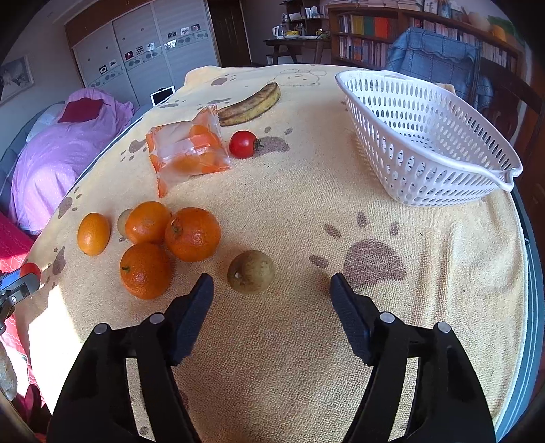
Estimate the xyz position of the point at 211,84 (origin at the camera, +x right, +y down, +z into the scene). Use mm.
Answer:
(-137, -324, 399)

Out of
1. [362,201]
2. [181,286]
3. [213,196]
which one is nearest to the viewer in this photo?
[181,286]

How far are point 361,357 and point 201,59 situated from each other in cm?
386.2

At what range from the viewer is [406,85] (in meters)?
0.163

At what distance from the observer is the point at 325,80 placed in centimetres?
32.1

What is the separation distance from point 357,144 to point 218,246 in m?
0.171

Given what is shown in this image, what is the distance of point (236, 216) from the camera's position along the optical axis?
16.7 cm

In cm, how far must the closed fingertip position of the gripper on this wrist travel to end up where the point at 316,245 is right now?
4.0

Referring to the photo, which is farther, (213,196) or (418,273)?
(213,196)

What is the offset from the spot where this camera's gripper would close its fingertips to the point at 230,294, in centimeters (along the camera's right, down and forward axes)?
(-2.7, 1.0, 0.1)

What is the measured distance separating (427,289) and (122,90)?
4.142 metres

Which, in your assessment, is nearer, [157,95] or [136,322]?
[136,322]

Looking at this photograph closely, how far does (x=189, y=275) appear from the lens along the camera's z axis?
0.464 feet

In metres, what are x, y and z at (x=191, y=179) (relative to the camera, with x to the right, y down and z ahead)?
(-0.081, -0.046, 0.204)

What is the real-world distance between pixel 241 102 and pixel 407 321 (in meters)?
0.290

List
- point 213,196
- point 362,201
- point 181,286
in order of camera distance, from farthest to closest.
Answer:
point 213,196 > point 362,201 > point 181,286

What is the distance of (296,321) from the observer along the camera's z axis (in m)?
0.114

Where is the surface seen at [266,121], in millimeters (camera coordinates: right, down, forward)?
(-5, -132, 250)

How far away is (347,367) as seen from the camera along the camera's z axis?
9.2cm

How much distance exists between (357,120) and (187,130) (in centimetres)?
14.6

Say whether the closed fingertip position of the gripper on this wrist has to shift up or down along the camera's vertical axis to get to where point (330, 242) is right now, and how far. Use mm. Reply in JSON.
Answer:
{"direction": "up", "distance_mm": 23}

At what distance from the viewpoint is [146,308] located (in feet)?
0.418

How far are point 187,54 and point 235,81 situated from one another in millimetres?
3398

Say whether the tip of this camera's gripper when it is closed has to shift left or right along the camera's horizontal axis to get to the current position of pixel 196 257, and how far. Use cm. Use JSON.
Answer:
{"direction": "left", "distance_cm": 5.0}

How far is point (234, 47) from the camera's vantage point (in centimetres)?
366.9

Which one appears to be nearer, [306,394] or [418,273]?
[306,394]

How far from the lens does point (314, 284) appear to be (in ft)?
0.413
